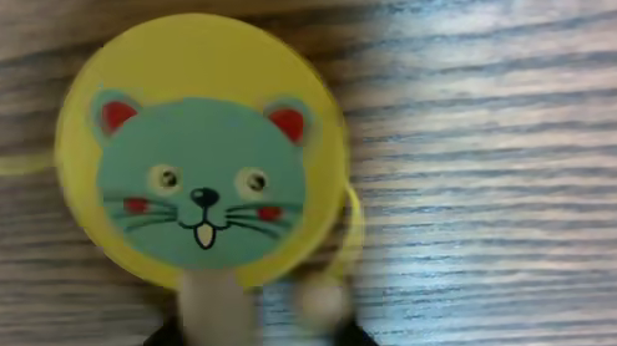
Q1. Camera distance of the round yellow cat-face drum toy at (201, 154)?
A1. 0.070m

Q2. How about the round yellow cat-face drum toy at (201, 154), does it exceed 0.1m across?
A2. no

